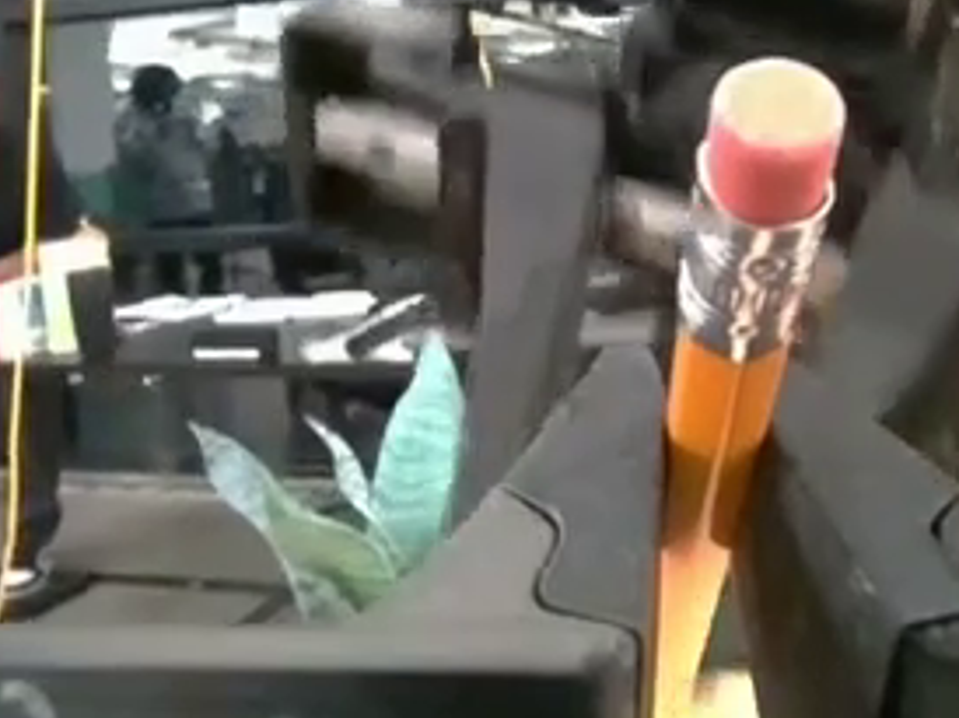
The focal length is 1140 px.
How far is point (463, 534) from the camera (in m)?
0.066
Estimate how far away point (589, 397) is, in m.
0.090
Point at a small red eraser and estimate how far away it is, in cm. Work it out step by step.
Location: (778, 103)
Edge pixels: (757, 226), (787, 61)
Span in the image = sqrt((787 - 757)**2 + (226 - 61)**2) = 168 px
Physical span ~ 1.0 cm
Depth = focal length * physical span / span in the image = 1140 * 1.0 / 168 = 6.8 cm
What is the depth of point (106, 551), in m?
3.243
